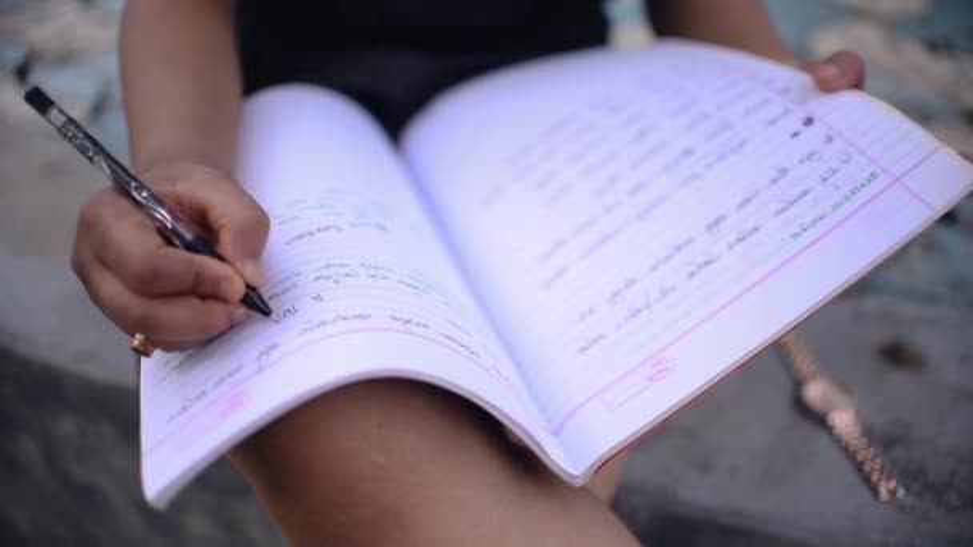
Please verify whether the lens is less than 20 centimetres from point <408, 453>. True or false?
False.
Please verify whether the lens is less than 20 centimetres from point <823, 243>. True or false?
False.
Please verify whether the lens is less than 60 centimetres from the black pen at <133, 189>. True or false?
True.
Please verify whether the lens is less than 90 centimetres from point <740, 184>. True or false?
True.
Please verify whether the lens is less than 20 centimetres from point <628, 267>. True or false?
False.
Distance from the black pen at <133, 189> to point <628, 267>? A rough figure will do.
I get 20 centimetres.
